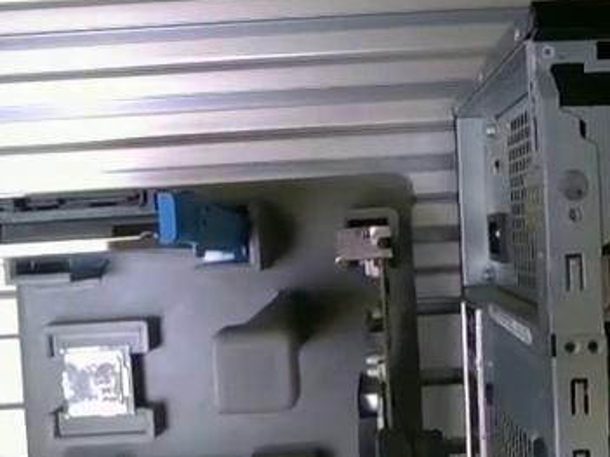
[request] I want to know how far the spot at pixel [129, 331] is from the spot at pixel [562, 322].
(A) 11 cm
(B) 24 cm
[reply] (B)
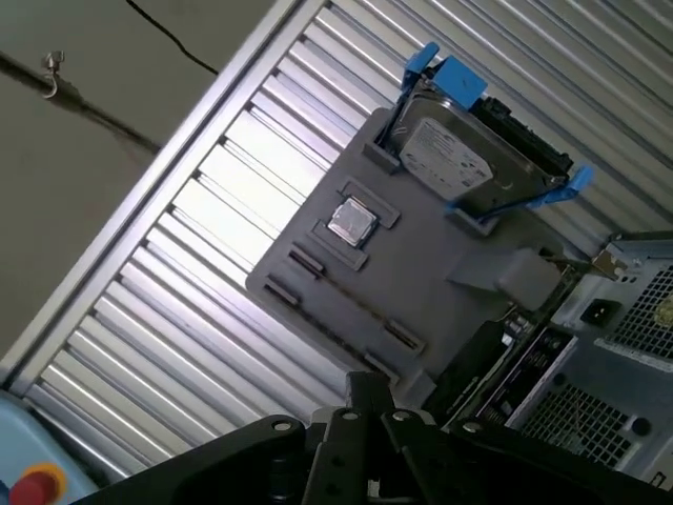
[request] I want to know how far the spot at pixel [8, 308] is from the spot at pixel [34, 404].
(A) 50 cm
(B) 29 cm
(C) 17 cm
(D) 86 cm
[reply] (D)
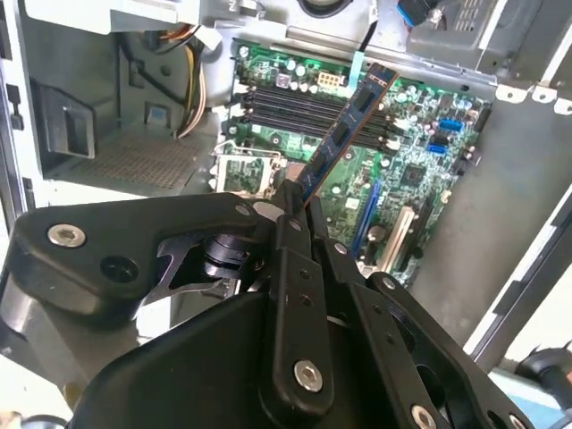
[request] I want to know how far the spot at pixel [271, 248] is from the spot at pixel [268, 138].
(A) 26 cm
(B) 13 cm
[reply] (A)
